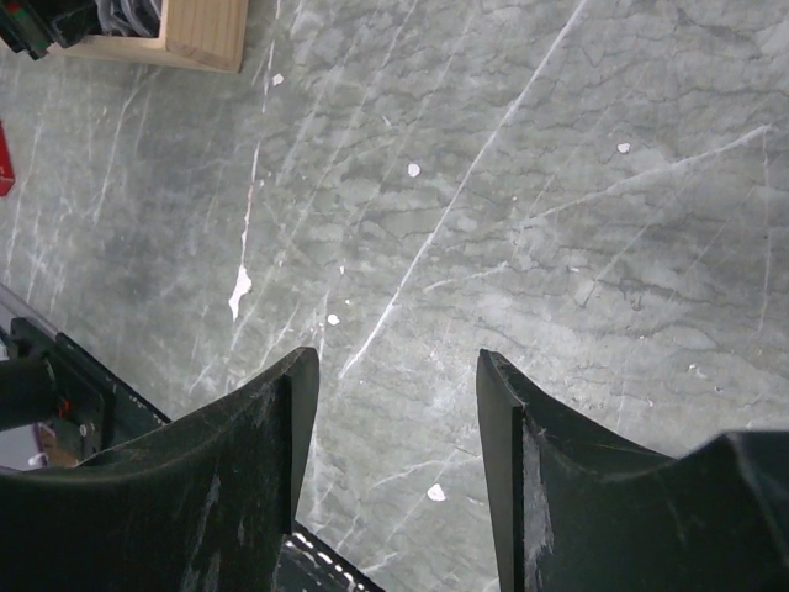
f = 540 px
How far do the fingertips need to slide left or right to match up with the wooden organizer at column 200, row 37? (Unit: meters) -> left 0.118
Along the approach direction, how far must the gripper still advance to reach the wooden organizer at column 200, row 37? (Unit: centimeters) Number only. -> 21.9
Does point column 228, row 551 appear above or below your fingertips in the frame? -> below
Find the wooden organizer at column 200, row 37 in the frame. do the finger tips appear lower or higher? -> lower
